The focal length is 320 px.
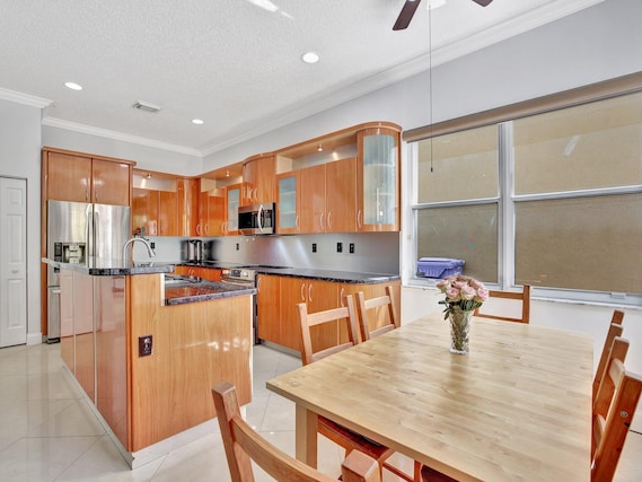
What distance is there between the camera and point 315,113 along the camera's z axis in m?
4.00

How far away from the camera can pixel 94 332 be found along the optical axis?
2311mm

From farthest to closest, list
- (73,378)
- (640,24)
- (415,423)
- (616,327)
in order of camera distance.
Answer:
(73,378)
(640,24)
(616,327)
(415,423)

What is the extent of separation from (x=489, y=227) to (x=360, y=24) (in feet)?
6.37

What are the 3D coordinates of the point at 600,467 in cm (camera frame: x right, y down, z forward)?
(65, 53, 72)

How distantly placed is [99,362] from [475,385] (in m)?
2.32

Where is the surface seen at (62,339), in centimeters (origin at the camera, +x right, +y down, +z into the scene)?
(-255, 97, 326)

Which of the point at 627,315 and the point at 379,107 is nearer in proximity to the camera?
the point at 627,315

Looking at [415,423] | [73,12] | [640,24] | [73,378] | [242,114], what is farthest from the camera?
[242,114]

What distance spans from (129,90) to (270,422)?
12.2ft

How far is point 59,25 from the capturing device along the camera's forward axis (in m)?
2.58

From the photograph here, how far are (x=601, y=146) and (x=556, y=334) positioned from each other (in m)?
1.45

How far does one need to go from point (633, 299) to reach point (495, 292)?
893mm

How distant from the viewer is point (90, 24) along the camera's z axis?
2.55m

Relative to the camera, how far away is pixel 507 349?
1437 millimetres

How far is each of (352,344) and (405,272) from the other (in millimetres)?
1603

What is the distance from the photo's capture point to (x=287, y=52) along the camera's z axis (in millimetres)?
2889

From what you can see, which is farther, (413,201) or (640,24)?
(413,201)

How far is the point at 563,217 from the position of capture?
2.31 m

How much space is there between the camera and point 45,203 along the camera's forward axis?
13.6 feet

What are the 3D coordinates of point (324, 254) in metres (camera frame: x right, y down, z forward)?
(0.05, 0.17, 4.01)

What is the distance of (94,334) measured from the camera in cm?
231
